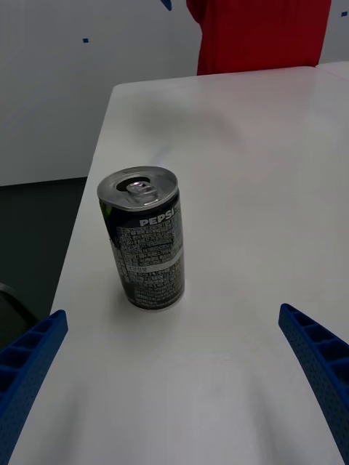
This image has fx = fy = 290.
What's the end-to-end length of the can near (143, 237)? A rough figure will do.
close to 0.11 metres
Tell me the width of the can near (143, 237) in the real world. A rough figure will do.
0.05 metres, roughly.
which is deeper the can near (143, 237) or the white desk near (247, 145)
The more distant is the white desk.
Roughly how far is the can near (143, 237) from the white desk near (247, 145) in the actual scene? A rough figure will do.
It comes to 0.34 metres.
